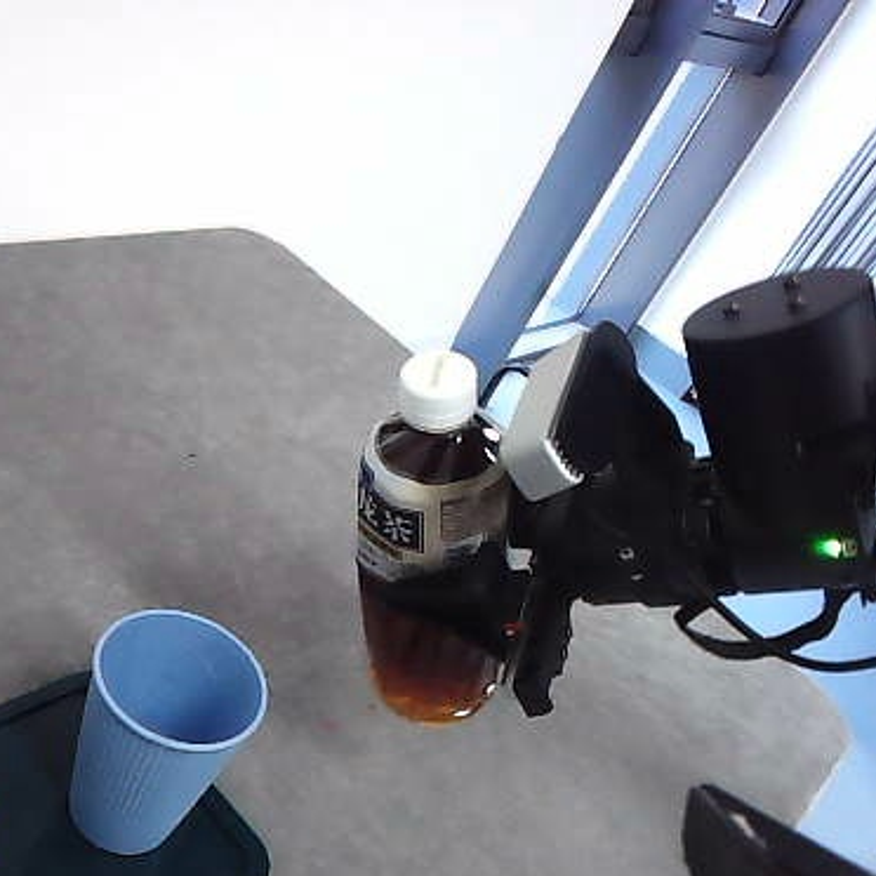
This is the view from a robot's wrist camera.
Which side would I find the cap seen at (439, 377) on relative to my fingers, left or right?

Looks like right.

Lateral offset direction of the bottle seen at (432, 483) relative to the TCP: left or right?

The answer is right.

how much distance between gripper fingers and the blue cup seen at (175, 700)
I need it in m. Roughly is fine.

0.44m.

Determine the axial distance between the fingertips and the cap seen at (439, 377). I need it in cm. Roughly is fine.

The cap seen at (439, 377) is 35cm ahead.

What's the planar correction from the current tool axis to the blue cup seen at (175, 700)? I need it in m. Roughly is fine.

Shift 0.06m left and 0.19m down.

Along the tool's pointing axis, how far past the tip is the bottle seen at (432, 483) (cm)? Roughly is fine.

Something like 35cm.

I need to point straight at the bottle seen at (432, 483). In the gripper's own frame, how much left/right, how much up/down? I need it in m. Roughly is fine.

Go 0.06m right and 0.06m down.

